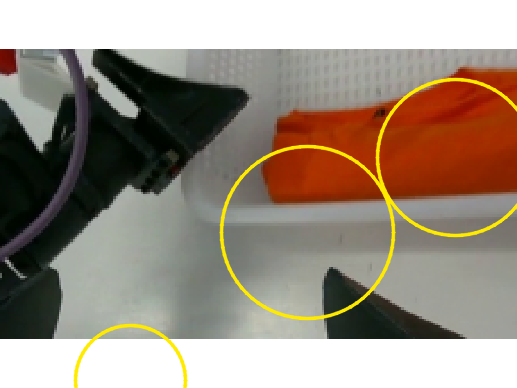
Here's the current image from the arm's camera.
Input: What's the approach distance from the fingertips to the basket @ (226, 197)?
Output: 18.6 cm
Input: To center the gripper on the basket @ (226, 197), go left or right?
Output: right
